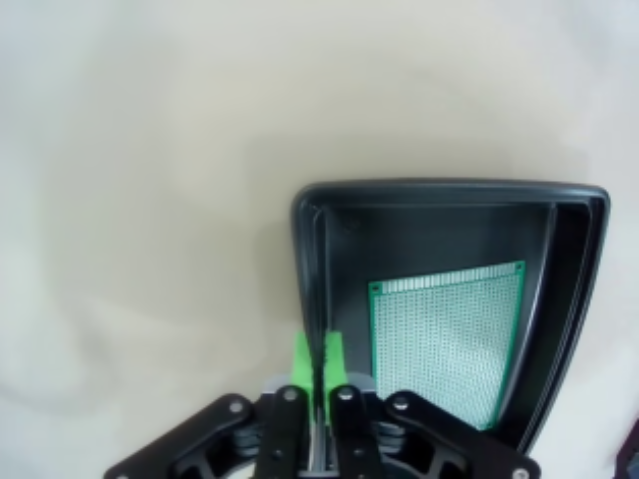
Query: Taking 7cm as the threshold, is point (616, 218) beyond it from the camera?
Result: yes
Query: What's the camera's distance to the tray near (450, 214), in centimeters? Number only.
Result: 14.9
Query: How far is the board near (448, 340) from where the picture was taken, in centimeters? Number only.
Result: 17.1
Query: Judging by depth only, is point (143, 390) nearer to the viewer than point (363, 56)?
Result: no
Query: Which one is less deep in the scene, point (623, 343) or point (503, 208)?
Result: point (503, 208)
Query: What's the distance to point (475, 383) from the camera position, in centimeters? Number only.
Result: 18.3
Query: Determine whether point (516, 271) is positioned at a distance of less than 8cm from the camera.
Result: no
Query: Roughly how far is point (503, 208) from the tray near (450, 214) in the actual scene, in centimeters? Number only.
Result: 2.7
